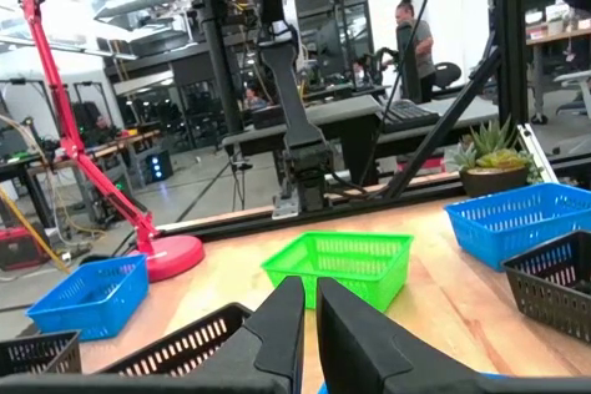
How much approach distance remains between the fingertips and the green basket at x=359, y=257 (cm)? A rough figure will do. 37
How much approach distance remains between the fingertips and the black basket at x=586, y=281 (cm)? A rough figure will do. 26
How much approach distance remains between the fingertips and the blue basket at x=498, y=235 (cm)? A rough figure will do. 31
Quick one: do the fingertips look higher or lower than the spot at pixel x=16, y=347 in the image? higher
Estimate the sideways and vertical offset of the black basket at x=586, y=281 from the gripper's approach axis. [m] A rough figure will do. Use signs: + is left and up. [-0.30, -0.13]
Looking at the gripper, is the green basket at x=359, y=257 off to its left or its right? right
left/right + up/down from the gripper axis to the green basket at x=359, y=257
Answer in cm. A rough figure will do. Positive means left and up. [-10, -15]
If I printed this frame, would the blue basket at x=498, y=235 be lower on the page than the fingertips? no
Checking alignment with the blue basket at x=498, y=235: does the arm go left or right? right
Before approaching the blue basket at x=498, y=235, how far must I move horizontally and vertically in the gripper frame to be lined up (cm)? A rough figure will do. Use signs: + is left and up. [-24, -10]
